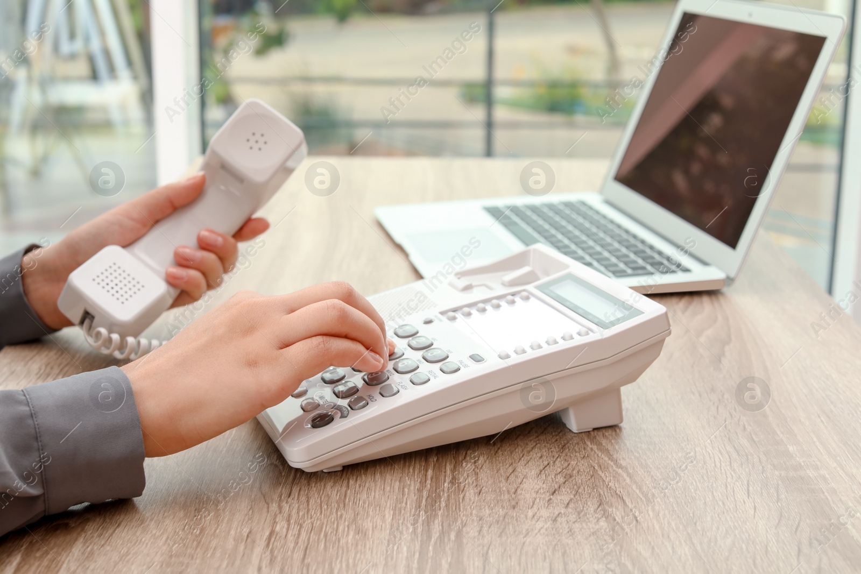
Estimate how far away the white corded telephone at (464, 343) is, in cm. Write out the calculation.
Edges: (261, 412), (661, 350)
True span across the view ≈ 29.1 cm
Span in the image = √((661 − 261)² + (412 − 350)²) = 405 px
Focal length ≈ 710 px
Depth = focal length × true span / span in the image = 710 × 29.1 / 405 = 51.0 cm
